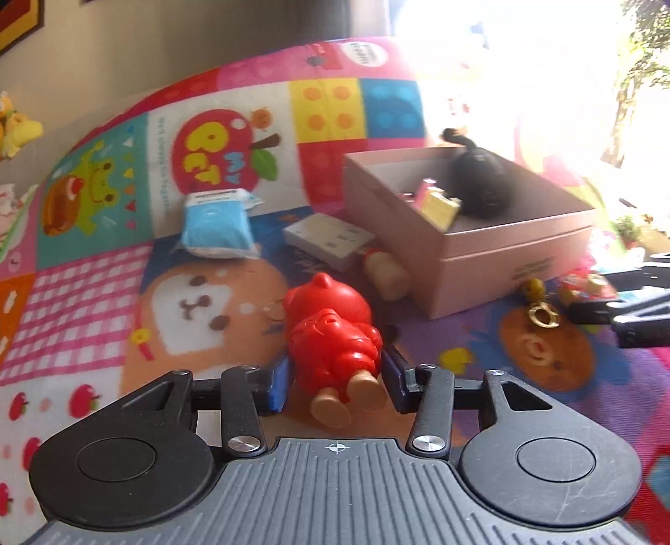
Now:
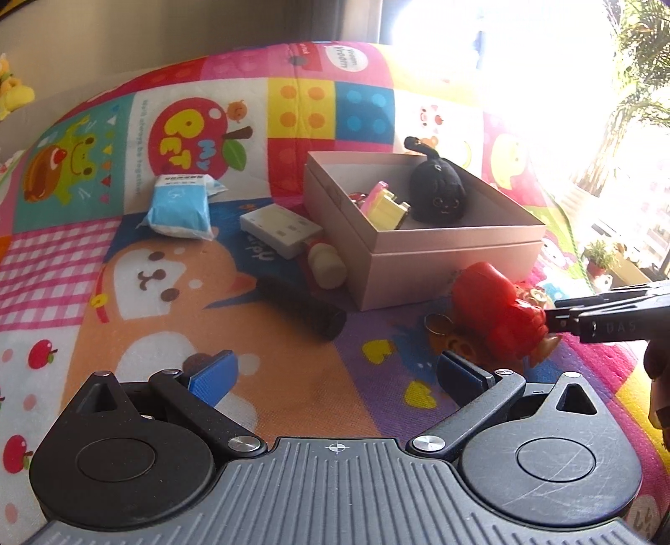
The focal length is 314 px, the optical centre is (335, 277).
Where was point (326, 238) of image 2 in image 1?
[381, 245]
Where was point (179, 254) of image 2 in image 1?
[222, 276]
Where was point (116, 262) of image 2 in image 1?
[153, 291]
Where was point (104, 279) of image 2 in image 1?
[143, 311]
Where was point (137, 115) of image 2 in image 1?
[155, 134]
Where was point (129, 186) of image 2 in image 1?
[156, 209]
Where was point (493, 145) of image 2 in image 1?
[521, 128]
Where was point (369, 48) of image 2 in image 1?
[385, 42]
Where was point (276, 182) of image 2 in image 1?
[312, 189]
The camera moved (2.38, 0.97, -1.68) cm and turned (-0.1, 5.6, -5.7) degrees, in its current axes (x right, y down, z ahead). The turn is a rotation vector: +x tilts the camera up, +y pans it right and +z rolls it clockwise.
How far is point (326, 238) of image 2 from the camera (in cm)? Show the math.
In image 1: (381, 245)
Lens distortion: small
Corrected for the turn = (381, 245) rotated by (0.1, -5.6, 5.7) degrees = (353, 248)
Shift in x = 353 − 326 = 27 px
Pixels from centre = 353 − 335 = 18 px
Depth = (focal length × move right − pixels from centre × move ahead) / shift = (314 × 2.38 − 18 × (-1.68)) / 27 = (747.32 − (-30.24)) / 27 = 777.56 / 27 = 28.8 cm
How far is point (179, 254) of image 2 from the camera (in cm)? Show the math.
In image 1: (222, 276)
Lens distortion: too large to triangulate
Depth by eye ≈ 27.6 cm
